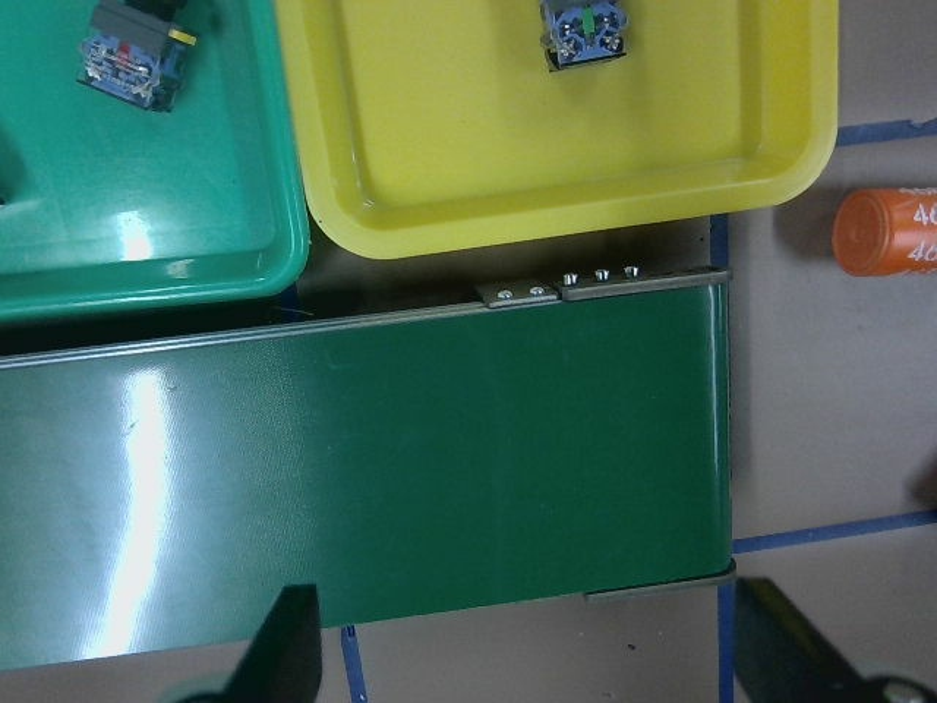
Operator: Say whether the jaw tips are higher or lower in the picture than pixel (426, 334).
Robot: lower
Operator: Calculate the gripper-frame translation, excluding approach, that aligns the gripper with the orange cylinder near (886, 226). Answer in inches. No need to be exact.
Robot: 8 inches right; 4 inches up
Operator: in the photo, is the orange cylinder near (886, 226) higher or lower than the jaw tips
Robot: higher
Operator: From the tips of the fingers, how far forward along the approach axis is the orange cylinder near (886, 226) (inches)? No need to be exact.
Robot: 7 inches
